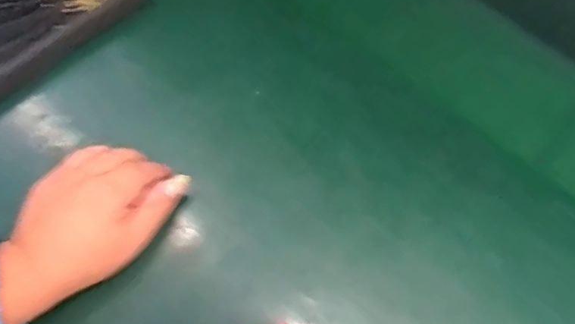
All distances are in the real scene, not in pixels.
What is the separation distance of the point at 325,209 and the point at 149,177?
138mm

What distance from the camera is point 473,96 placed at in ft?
1.499

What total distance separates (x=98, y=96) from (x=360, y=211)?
9.26 inches

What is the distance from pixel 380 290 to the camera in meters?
0.398

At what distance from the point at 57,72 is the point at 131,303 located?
8.14 inches

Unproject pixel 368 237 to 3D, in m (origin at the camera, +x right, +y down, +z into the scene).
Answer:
(0.064, 0.059, 0.414)

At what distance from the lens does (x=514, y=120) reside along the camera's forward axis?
44.7 cm

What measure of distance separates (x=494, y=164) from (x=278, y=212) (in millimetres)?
182

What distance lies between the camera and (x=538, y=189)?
1.374 ft

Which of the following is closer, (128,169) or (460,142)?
(128,169)

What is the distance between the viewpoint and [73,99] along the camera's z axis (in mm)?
451

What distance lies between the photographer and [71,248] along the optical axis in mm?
359

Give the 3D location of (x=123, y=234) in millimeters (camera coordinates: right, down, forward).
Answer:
(-113, 50, 376)

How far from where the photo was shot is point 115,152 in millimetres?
400

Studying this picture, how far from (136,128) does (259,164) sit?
0.104 metres

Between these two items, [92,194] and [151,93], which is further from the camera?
[151,93]

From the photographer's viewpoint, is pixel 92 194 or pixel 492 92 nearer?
pixel 92 194

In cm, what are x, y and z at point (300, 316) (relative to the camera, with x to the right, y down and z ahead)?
(1.0, 11.3, 39.1)

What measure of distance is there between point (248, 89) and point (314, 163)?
8.7 cm

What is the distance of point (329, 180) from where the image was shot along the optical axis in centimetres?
43.9

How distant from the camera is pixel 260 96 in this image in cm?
46.1
